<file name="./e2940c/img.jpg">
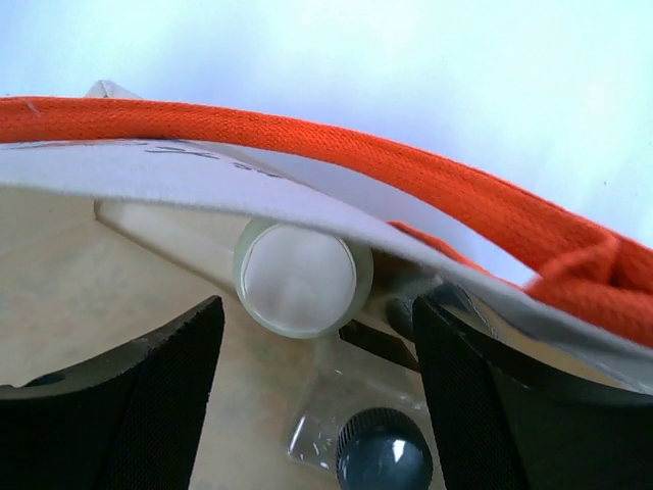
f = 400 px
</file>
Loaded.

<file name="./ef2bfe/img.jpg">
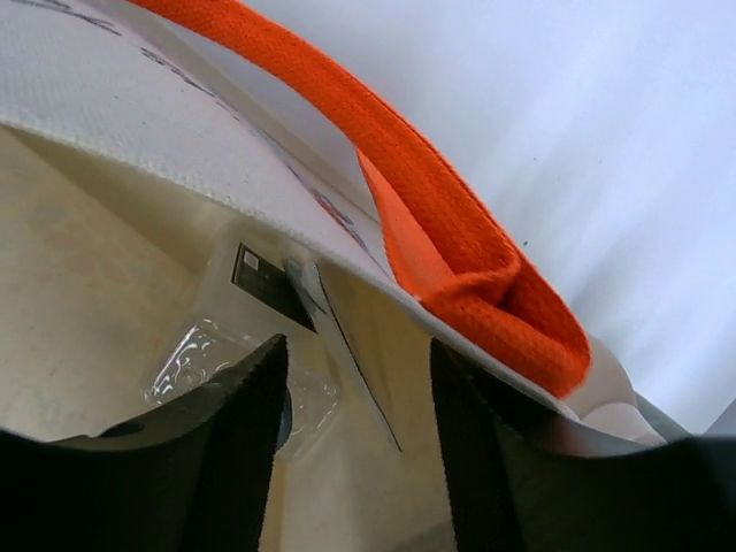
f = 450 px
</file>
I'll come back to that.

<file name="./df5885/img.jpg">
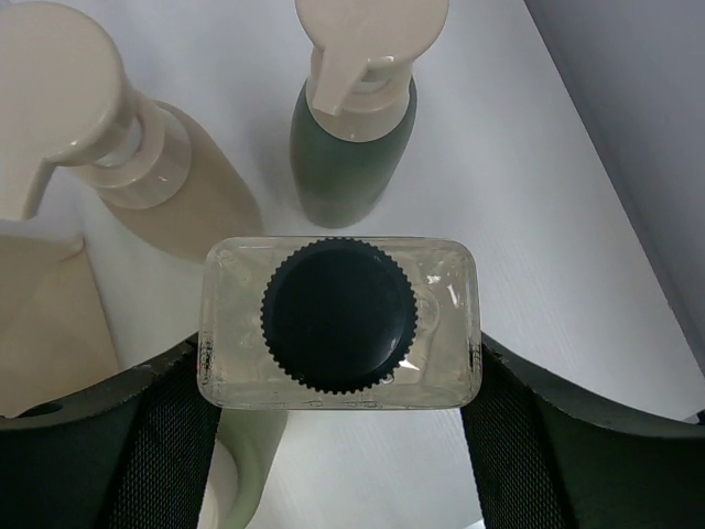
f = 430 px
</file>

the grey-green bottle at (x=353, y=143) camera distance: 0.196 metres.
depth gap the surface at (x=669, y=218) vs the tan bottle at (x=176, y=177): 0.159 metres.
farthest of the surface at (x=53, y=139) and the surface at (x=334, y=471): The surface at (x=334, y=471).
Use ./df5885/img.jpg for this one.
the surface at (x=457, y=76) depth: 0.348 metres.
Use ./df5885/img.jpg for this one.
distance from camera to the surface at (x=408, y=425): 0.325 metres.
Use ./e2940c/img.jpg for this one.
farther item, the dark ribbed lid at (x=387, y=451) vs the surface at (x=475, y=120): The surface at (x=475, y=120).
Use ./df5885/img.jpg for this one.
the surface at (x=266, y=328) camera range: 0.098 metres.
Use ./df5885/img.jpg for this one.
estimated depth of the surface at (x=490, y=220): 0.341 metres.
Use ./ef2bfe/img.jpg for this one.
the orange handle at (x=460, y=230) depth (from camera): 0.108 metres.
